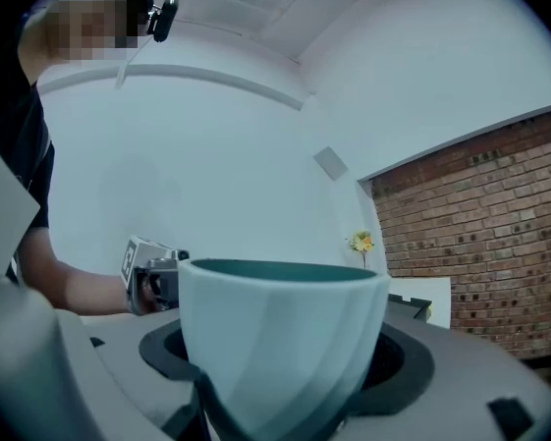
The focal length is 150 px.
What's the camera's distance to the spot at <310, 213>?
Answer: 83 cm
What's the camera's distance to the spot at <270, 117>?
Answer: 86 cm
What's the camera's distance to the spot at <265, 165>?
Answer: 75 cm
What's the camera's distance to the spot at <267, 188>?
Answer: 73 cm
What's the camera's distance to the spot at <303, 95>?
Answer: 102 cm
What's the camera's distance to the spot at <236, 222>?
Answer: 61 cm
